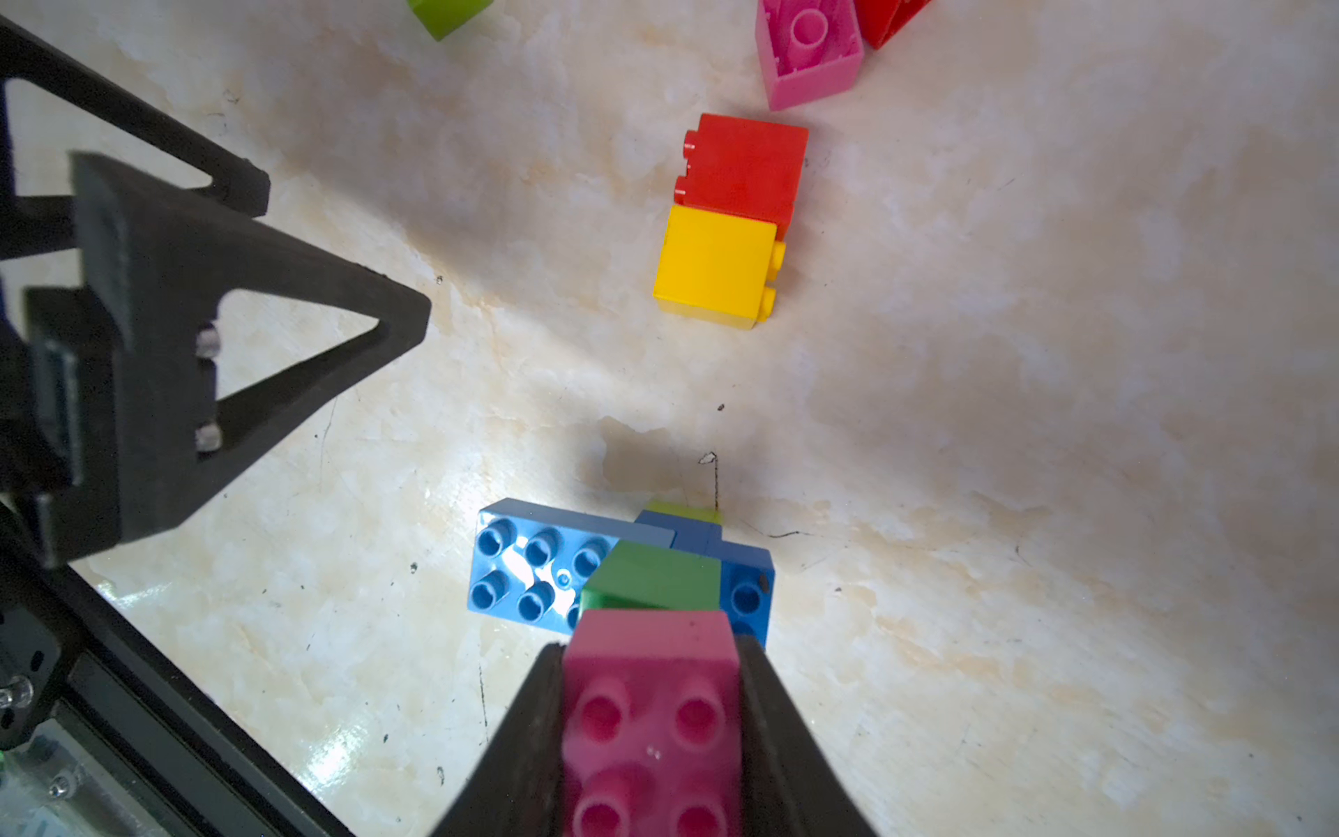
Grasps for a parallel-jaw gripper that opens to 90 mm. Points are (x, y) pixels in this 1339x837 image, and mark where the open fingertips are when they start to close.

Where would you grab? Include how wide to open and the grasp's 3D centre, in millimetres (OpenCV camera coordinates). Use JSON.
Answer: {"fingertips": [[649, 224], [809, 253]], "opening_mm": 65, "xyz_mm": [31, -62, 190]}

